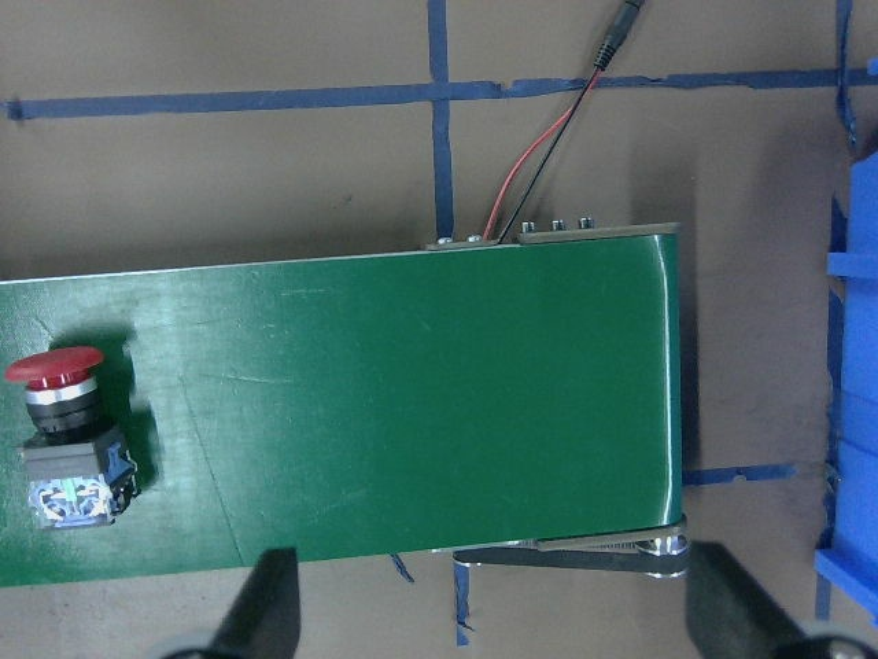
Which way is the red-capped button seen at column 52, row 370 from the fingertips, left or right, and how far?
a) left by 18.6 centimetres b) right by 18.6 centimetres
a
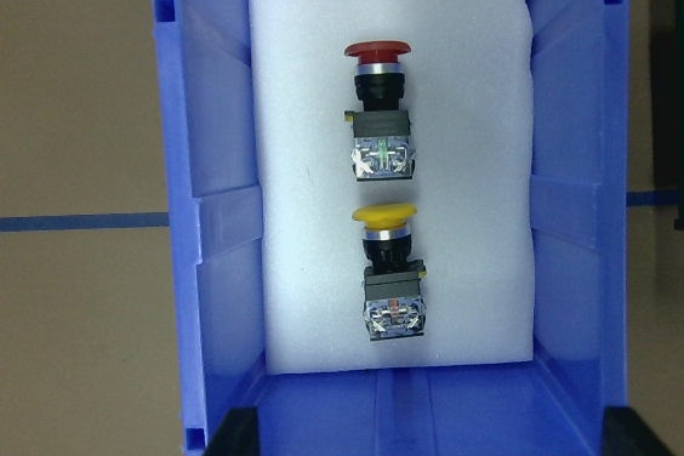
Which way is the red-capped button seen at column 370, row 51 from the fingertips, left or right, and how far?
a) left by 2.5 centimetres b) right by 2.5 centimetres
a
